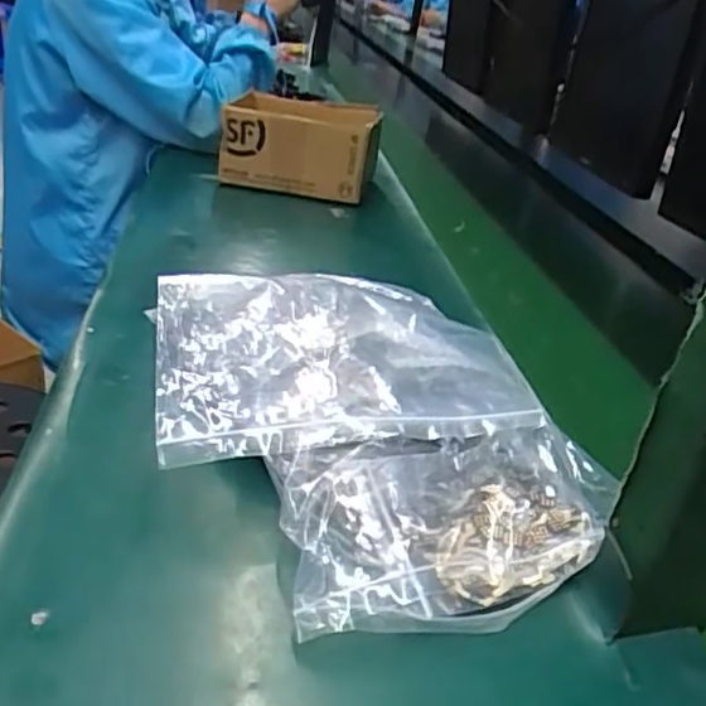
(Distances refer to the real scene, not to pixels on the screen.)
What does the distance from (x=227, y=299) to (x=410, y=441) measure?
5.85 inches

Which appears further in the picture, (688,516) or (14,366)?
(14,366)

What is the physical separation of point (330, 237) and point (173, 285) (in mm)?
448

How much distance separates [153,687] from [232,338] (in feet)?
0.665

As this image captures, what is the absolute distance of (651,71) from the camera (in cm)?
101.3

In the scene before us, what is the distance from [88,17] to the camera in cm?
123.2

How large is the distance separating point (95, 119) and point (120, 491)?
3.289ft

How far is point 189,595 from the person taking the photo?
1.203 feet

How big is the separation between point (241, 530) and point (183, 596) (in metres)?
0.056

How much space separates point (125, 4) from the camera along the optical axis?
1.120m

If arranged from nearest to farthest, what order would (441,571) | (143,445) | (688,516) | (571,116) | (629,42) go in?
(688,516), (441,571), (143,445), (629,42), (571,116)

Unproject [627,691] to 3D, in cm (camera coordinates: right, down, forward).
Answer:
(12.8, 15.8, 34.1)

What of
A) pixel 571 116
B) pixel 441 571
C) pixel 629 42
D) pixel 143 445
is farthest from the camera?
pixel 571 116

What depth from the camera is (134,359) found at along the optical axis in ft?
1.820

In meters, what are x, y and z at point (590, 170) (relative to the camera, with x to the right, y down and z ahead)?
(0.388, -0.297, 1.195)

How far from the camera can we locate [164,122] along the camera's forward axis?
113.5 cm

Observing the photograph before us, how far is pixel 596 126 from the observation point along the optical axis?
1175mm

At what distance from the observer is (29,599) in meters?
0.350

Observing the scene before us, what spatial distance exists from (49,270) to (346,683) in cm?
114.6

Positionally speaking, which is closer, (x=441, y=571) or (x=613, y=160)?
(x=441, y=571)

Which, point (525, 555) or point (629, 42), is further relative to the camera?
point (629, 42)

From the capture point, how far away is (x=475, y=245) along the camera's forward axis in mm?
940

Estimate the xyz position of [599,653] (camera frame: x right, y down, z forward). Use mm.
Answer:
(120, 146, 356)
